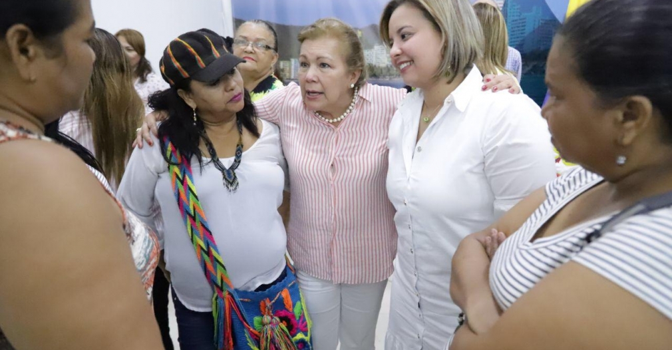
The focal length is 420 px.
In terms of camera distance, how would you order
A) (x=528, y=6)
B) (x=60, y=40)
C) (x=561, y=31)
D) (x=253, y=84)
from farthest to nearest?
(x=528, y=6) > (x=253, y=84) > (x=561, y=31) > (x=60, y=40)

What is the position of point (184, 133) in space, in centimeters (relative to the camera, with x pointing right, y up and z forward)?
(-54, 15, 151)

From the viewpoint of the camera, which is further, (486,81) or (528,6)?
(528,6)

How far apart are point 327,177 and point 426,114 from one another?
46 cm

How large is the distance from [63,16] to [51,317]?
41 cm

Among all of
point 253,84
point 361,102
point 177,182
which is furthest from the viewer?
point 253,84

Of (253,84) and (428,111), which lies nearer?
(428,111)

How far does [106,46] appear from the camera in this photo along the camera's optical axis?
77.6 inches

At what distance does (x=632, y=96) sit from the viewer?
1.98 ft

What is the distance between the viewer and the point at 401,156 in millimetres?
1493

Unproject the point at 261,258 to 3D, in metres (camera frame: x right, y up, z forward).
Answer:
(-0.28, -0.31, 1.59)

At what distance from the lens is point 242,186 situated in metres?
1.54

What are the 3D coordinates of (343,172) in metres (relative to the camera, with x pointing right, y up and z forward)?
(0.03, 0.01, 1.69)

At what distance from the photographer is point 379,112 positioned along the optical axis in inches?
69.2

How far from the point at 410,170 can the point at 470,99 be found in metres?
0.30

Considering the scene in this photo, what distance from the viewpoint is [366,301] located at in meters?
1.84

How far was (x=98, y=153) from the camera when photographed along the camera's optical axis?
196cm

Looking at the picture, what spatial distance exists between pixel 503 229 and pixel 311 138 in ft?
2.93

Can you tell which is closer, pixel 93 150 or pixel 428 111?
pixel 428 111

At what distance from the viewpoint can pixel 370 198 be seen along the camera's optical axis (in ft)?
5.60

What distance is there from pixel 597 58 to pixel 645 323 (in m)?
0.37

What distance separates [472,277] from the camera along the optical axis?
3.18 feet

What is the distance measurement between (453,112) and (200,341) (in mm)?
1257
